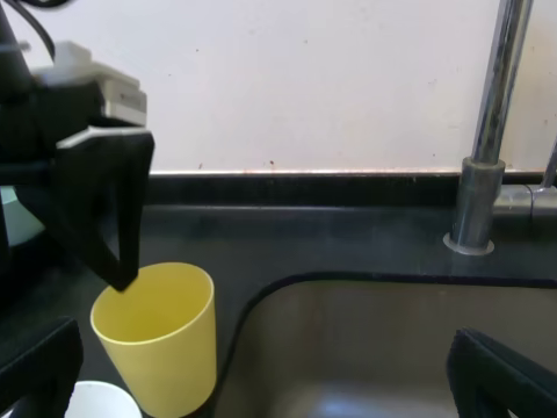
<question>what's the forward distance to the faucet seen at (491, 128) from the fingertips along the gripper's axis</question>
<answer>About 26.2 centimeters, forward only.</answer>
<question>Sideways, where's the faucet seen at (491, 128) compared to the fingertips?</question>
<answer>About 19.3 centimeters right.</answer>
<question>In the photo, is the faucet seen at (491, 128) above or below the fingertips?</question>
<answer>In the photo, the faucet seen at (491, 128) is above the fingertips.</answer>
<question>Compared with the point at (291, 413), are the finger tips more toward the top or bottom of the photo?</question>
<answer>The finger tips are nearer the top of the photo than the point at (291, 413).</answer>
